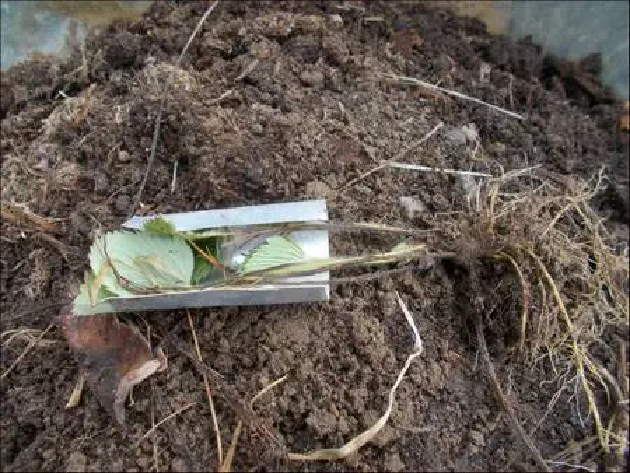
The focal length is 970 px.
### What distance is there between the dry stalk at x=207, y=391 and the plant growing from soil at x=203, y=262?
About 0.070 m.

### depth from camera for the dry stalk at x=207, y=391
Approximately 0.512 m.

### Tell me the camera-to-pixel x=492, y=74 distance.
Around 0.710 m.

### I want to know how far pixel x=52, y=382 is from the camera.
Approximately 0.524 m.

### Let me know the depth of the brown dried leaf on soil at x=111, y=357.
I'd estimate 0.516 m.

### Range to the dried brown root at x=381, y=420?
Around 0.500 m.

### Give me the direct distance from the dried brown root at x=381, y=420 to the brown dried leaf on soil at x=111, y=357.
The distance is about 0.146 m.

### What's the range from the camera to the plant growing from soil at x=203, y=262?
The camera is 0.532 m from the plant growing from soil at x=203, y=262.

